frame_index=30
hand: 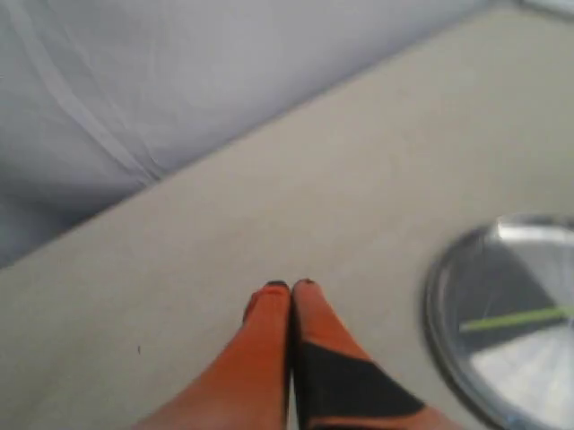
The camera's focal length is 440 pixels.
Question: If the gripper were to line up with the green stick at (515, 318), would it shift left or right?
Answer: right

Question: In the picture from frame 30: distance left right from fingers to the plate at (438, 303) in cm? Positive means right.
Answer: +15.2

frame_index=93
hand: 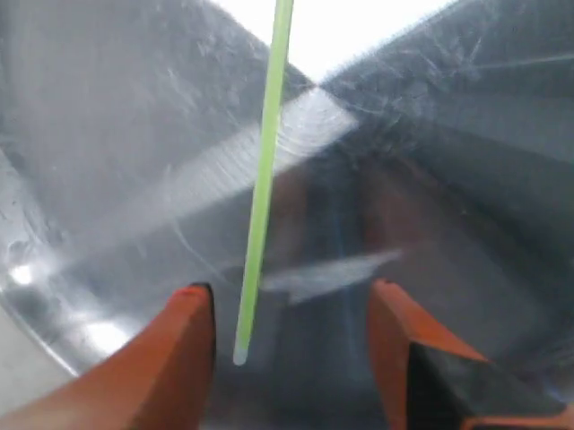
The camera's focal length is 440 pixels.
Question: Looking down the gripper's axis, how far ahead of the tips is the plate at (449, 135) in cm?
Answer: 3.1

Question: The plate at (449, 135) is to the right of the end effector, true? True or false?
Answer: true

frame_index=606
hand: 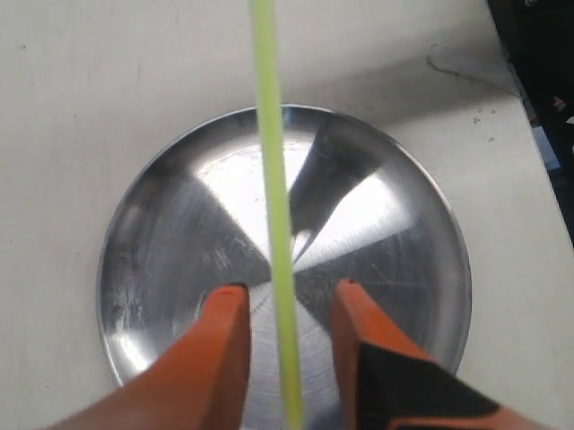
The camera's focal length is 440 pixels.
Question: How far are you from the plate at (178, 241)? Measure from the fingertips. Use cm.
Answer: 23.0

